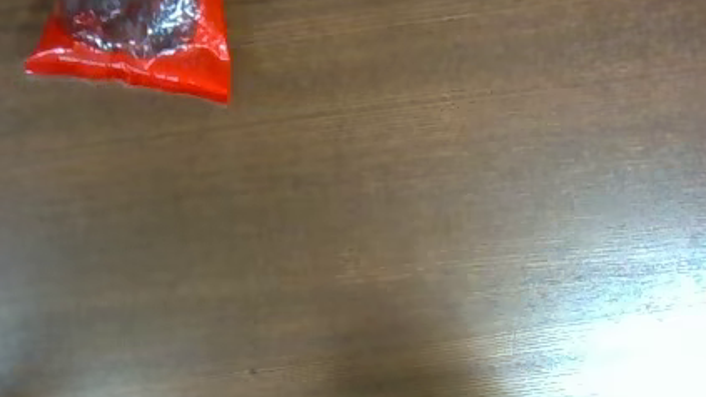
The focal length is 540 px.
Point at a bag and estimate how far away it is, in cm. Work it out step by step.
Location: (136, 32)
Endpoints: (51, 17), (226, 43)
Span in pixels = √((226 − 51)² + (43 − 17)²) = 177 px
Real span ≈ 9.5 cm
Depth = focal length × real span / span in pixels = 540 × 9.5 / 177 = 29.0 cm
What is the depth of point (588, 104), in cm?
32.5
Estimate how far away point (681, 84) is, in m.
0.320
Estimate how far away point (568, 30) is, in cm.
31.5
